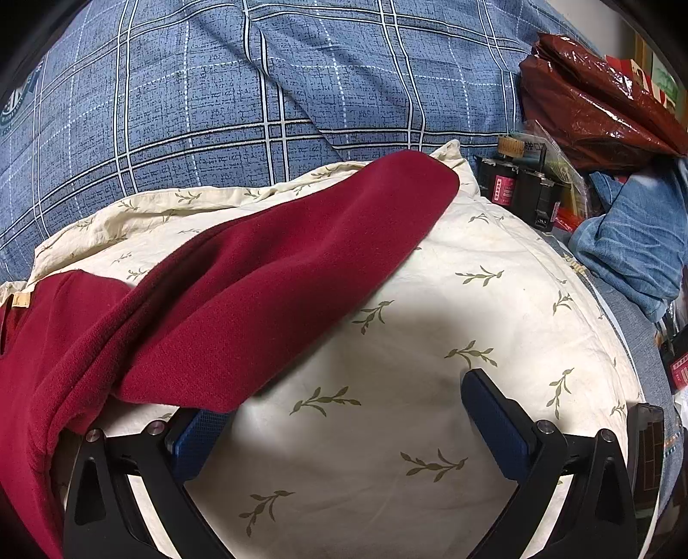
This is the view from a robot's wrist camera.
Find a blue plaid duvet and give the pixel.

(215, 86)

